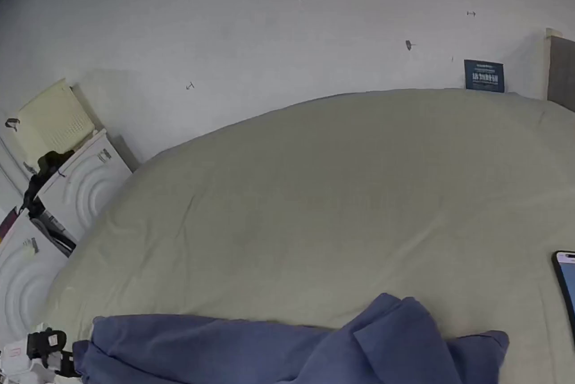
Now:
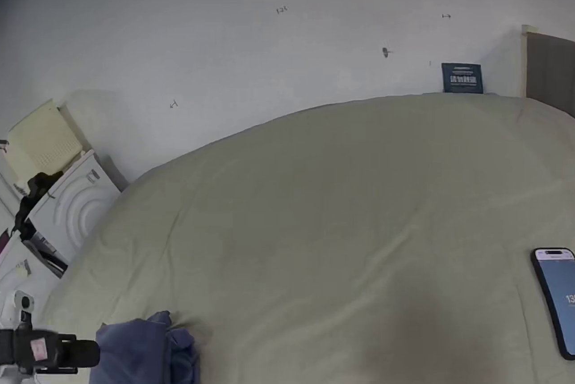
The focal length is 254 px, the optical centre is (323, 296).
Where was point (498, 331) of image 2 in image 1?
[517, 331]
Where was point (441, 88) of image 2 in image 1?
[463, 85]
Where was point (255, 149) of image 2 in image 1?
[273, 134]
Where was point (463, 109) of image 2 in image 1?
[485, 107]
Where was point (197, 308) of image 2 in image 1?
[211, 292]
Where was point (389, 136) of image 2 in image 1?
[411, 129]
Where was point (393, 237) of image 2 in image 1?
[416, 230]
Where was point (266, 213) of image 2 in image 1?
[285, 199]
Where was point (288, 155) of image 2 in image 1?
[307, 142]
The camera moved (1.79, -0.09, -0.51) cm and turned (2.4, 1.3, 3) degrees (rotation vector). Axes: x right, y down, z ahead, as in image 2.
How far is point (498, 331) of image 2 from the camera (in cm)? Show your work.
Match in image 1: (517, 331)
Lens distortion: too large to triangulate
Estimated depth ≈ 22.4 cm
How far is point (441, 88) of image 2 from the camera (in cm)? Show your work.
Match in image 1: (463, 85)
Lens distortion: too large to triangulate
Estimated depth ≈ 74.8 cm
